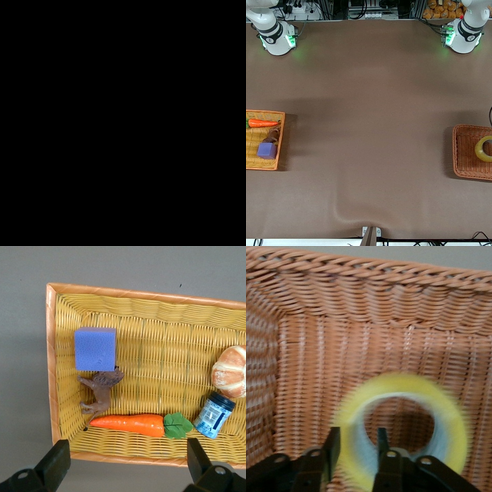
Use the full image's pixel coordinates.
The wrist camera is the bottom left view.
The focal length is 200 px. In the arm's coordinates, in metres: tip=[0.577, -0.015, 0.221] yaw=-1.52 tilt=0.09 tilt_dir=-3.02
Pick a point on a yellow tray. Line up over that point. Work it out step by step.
Yellow tray: pixel (173, 298)
Where the gripper would land: (134, 377)
Error right in the picture: about 0.059 m
Error up in the picture: about 0.132 m
Picture right, in the arm's axes = (cos(yaw), sin(yaw)) = (cos(-1.52), sin(-1.52)) = (0.051, -0.999)
Picture up, in the arm's axes = (-sin(yaw), cos(yaw)) = (0.999, 0.051)
Move = error right * picture right + error up * picture up = 0.059 * (0.051, -0.999) + 0.132 * (0.999, 0.051) = (0.135, -0.052) m
New position = tip + move = (0.577, -0.015) + (0.135, -0.052) = (0.712, -0.067) m
Distance to move = sqrt(0.135^2 + (-0.052)^2) = 0.145 m
Lined up before the move (within 0.02 m)? 0.145 >= 0.02, so no
